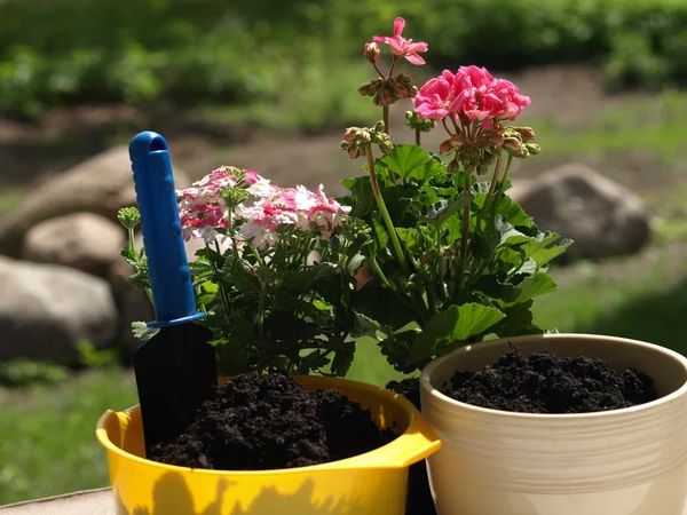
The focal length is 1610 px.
Operator: Tell me the distance from the viewpoint to the blue handled trowel.
Robot: 1070 millimeters
Operator: closer to camera: the spot at pixel <318, 435> or the gray rock at <586, 211>?
Robot: the spot at pixel <318, 435>
Operator: In this picture, how far from the camera is the blue plastic handle?
Robot: 1054 millimeters
